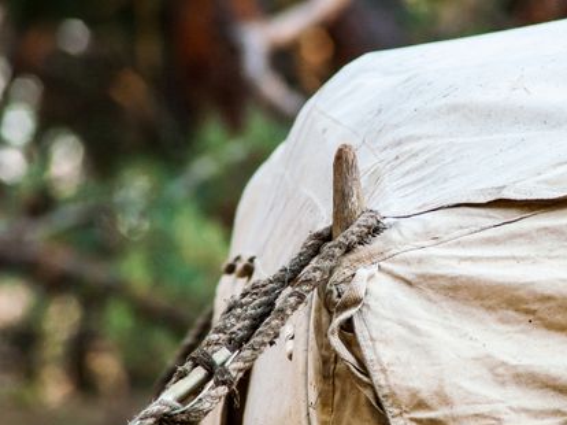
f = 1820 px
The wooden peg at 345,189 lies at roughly 1.84 m from the camera.
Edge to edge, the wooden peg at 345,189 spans 0.03 m.
